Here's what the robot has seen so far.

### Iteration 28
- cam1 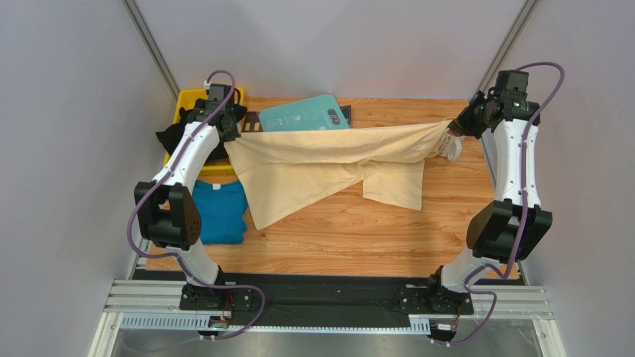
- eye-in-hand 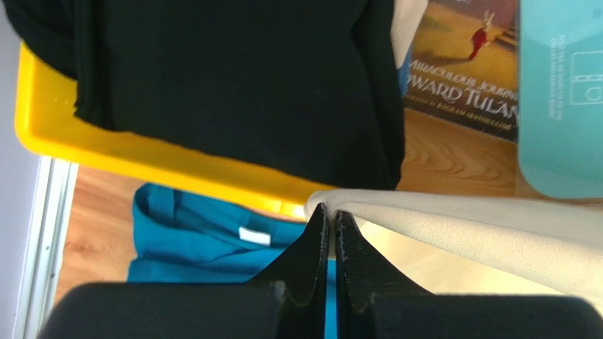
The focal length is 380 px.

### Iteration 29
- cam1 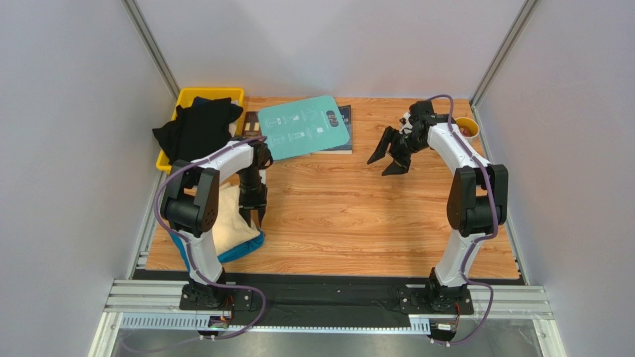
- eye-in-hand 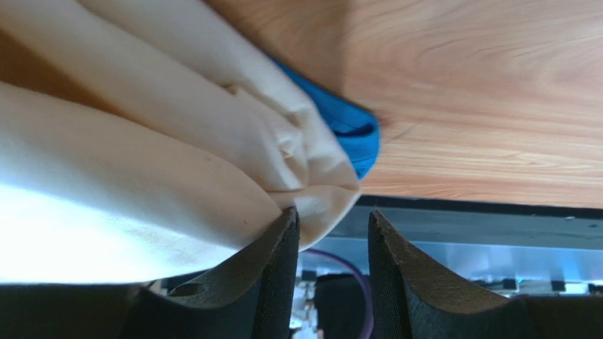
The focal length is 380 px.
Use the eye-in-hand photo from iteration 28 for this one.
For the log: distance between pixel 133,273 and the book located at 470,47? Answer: 31.2 cm
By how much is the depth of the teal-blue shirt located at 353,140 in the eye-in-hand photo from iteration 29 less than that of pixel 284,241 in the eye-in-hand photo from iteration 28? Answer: 15.5 cm
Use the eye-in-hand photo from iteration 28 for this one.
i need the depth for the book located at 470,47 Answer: 26.3 cm
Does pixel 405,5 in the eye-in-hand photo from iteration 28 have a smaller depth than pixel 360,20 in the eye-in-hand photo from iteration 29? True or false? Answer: False
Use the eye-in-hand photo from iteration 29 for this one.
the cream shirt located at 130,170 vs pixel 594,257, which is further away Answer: Pixel 594,257
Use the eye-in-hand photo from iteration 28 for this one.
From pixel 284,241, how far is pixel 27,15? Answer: 23.8 cm
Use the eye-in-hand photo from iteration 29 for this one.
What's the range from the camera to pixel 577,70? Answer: 12.3 cm
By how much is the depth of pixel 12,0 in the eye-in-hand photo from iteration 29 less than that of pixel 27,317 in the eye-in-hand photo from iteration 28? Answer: 35.1 cm
